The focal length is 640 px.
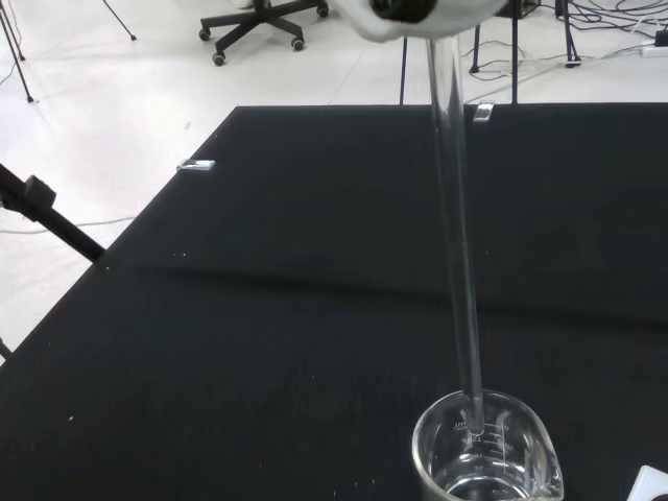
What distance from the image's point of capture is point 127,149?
246.9 cm

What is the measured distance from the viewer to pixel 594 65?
7.575ft

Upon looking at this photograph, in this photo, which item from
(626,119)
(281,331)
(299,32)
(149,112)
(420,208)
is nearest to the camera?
(281,331)

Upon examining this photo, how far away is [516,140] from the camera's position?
70.4 centimetres

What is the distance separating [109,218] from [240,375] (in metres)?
1.748

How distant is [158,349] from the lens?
0.551 metres

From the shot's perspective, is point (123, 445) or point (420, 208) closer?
point (123, 445)

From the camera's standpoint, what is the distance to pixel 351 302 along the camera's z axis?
0.554 m

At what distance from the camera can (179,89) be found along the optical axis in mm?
2829

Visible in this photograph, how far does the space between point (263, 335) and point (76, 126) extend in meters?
2.471

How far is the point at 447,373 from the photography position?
478 millimetres

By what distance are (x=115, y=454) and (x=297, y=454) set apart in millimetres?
139

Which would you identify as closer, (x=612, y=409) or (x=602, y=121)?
(x=612, y=409)

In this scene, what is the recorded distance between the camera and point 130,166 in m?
2.363

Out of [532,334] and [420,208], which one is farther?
[420,208]

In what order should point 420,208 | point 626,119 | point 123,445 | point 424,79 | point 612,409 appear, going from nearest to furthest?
point 612,409, point 123,445, point 420,208, point 626,119, point 424,79

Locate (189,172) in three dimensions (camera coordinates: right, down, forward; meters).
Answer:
(-0.179, -0.096, 0.774)

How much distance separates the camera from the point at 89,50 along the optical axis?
338.8cm

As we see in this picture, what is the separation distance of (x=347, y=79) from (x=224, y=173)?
1.948 metres

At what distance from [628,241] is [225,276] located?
363mm

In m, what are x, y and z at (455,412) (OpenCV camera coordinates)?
(0.065, 0.089, 0.350)

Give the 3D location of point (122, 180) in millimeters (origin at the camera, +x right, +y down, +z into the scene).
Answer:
(-766, -256, 2292)

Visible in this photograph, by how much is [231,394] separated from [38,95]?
2.992 meters
